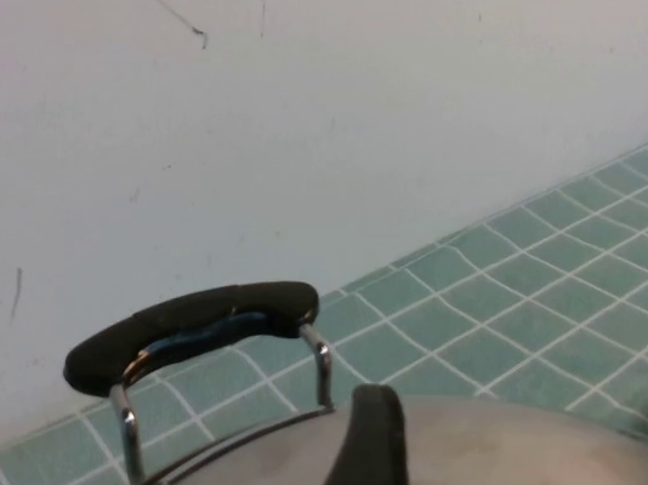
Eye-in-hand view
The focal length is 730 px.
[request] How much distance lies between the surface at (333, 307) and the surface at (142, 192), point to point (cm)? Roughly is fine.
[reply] Somewhere around 21 centimeters.
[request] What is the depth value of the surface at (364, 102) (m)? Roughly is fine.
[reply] It's about 0.44 meters away.
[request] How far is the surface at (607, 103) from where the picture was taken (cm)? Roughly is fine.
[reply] Estimated at 61 centimeters.
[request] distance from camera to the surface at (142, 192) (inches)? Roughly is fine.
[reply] About 15 inches from the camera.
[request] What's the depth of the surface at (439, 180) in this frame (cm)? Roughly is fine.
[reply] 52 centimeters.
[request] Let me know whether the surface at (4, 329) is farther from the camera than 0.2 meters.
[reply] Yes.
